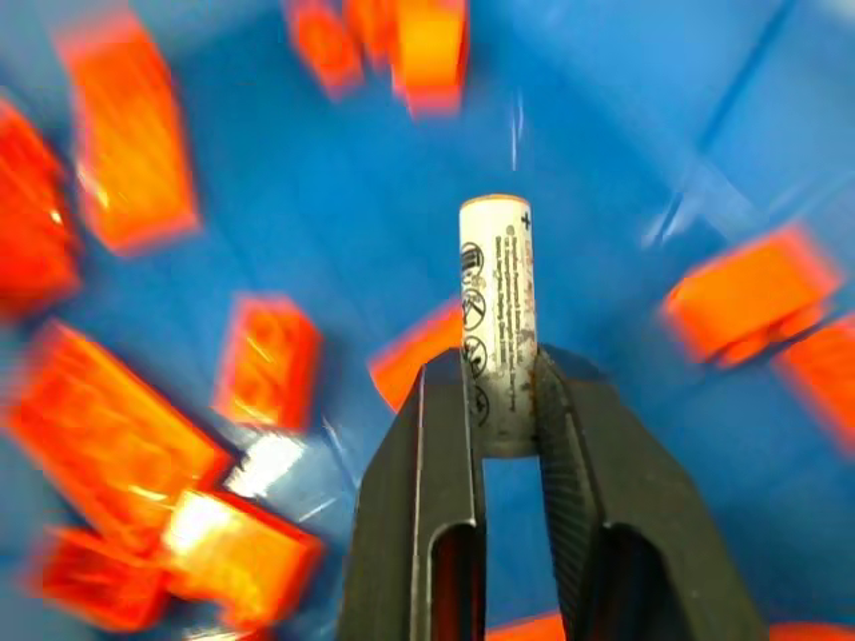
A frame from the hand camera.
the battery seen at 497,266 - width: 0.5 in
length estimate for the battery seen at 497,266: 2.0 in
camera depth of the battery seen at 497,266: 3.9 in
